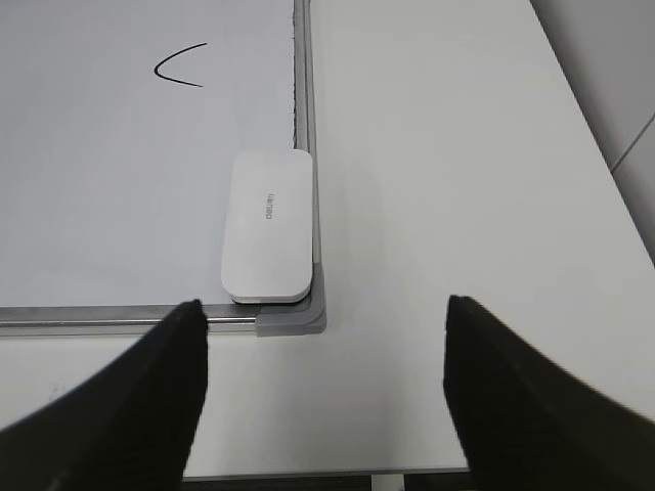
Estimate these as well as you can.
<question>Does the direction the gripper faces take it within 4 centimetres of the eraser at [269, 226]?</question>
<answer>no</answer>
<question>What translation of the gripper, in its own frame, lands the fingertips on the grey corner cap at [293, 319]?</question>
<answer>1.8 centimetres to the left, 11.6 centimetres down and 17.1 centimetres forward</answer>
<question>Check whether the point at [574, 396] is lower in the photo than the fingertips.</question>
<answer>yes</answer>
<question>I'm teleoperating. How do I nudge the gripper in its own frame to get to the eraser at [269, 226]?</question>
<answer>3.4 centimetres to the left, 7.0 centimetres down and 21.7 centimetres forward</answer>
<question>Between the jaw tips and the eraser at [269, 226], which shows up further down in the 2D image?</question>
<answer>the jaw tips</answer>
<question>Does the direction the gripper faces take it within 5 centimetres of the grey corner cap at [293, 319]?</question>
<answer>no</answer>
